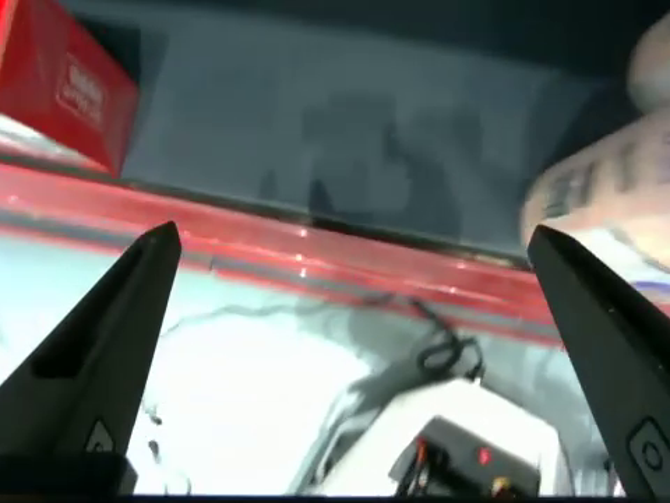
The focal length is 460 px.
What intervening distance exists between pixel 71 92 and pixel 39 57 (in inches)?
1.11

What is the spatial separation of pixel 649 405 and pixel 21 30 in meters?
0.26

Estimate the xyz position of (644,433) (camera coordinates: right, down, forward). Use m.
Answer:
(0.056, 0.033, 0.082)

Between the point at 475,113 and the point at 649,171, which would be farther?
the point at 475,113

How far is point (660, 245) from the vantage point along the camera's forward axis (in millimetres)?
178

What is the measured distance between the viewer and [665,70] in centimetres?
27.1

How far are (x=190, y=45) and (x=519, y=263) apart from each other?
268 mm

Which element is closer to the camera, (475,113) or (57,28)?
(57,28)

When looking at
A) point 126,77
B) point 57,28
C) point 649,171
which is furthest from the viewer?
point 126,77

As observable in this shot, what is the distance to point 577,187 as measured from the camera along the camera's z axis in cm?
22.8

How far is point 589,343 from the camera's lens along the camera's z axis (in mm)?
99

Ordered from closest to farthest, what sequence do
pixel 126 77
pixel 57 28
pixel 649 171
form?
pixel 649 171 → pixel 57 28 → pixel 126 77

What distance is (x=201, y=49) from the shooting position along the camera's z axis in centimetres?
31.4

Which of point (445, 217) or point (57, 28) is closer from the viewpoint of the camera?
point (57, 28)

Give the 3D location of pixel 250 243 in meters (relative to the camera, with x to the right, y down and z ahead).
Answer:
(-0.060, -0.005, 0.323)

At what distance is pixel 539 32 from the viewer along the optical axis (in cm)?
31.5

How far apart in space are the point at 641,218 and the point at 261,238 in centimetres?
21.7

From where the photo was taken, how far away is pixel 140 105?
1.018ft

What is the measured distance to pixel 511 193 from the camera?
0.31 meters

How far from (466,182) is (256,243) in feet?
0.49

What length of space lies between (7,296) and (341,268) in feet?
2.03

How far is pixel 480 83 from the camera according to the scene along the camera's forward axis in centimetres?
31.2

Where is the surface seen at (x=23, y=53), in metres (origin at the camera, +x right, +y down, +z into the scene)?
(-0.141, -0.090, 0.203)
